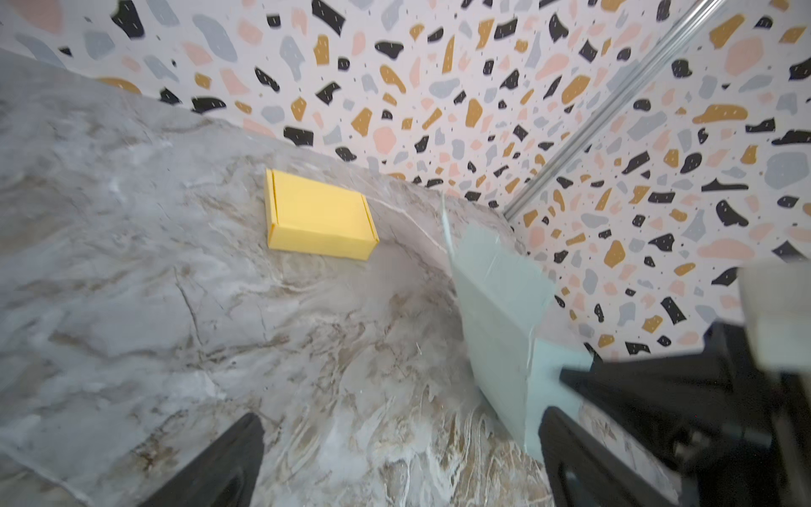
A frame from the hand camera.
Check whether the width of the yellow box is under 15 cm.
Yes.
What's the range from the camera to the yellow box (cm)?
Around 40 cm.
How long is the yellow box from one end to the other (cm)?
Around 16 cm.
